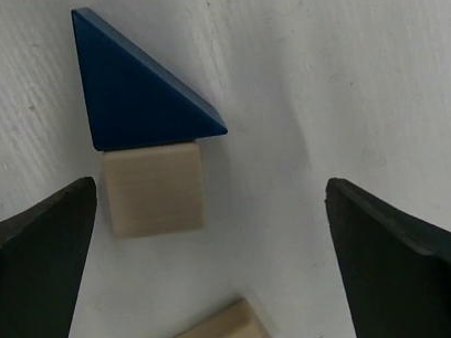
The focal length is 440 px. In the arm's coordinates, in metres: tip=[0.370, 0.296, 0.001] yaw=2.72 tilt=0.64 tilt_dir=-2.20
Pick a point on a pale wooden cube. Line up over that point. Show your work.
Pale wooden cube: pixel (153, 188)
Spot straight below the gripper: (212, 171)
Offset right in the image: about -0.020 m
Offset up in the image: about 0.003 m
Image right, in the arm's axes = (cos(yaw), sin(yaw)) = (cos(2.72), sin(2.72)) = (-0.912, 0.409)
Image up, in the arm's axes = (-sin(yaw), cos(yaw)) = (-0.409, -0.912)
Move = offset right * image right + offset up * image up = -0.020 * (-0.912, 0.409) + 0.003 * (-0.409, -0.912) = (0.017, -0.011) m
Goal = tip + move = (0.370, 0.296) + (0.017, -0.011) = (0.387, 0.285) m
Distance to move = sqrt(0.017^2 + (-0.011)^2) = 0.02025 m
Lined up to begin with (within 0.02 m)? 0.02025 >= 0.02, so no
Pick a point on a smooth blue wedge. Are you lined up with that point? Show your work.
Smooth blue wedge: pixel (138, 90)
Spot straight below the gripper: (212, 171)
Offset right in the image: about -0.023 m
Offset up in the image: about 0.034 m
Image right, in the arm's axes = (cos(yaw), sin(yaw)) = (cos(2.72), sin(2.72)) = (-0.912, 0.409)
Image up, in the arm's axes = (-sin(yaw), cos(yaw)) = (-0.409, -0.912)
Move = offset right * image right + offset up * image up = -0.023 * (-0.912, 0.409) + 0.034 * (-0.409, -0.912) = (0.007, -0.040) m
Goal = tip + move = (0.370, 0.296) + (0.007, -0.040) = (0.377, 0.256) m
Distance to move = sqrt(0.007^2 + (-0.040)^2) = 0.041 m
Lined up (within 0.02 m)? 0.041 >= 0.02, so no
